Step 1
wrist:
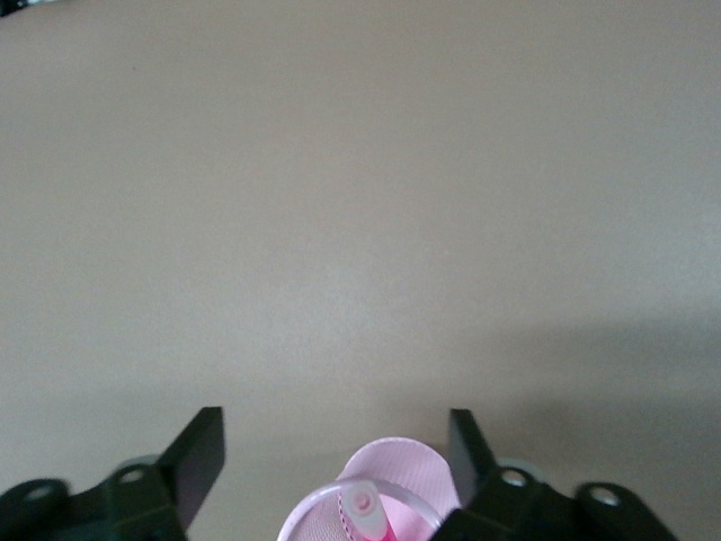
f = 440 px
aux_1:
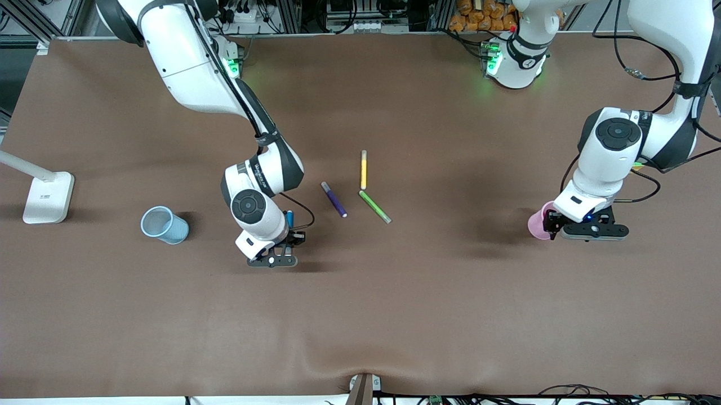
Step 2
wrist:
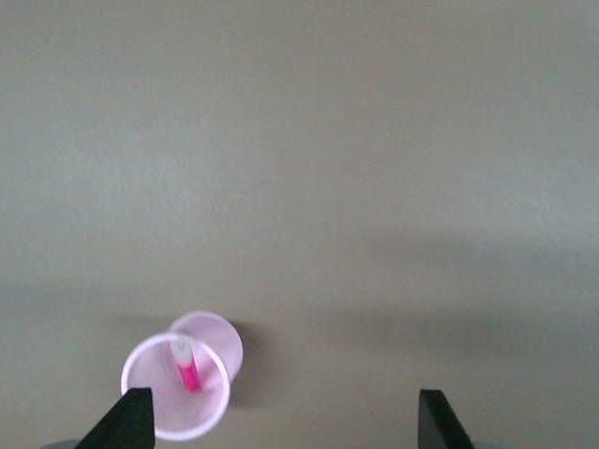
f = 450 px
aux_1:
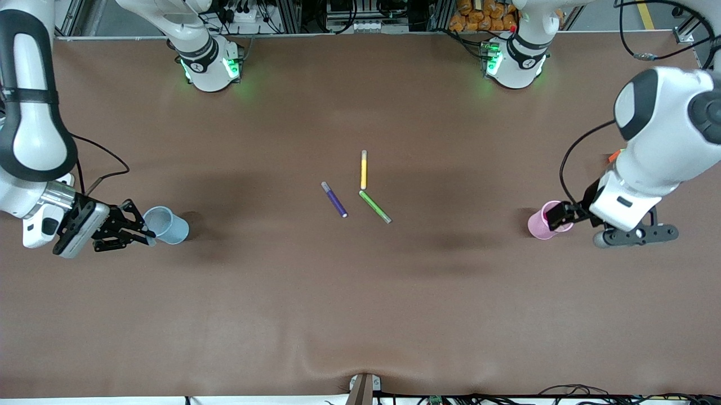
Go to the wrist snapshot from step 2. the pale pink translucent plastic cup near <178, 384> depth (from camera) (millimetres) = 457
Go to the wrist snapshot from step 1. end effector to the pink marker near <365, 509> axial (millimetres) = 22
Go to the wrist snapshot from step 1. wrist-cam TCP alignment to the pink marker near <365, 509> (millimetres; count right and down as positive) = [+11, +43]
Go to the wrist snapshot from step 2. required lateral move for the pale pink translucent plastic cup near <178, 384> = left
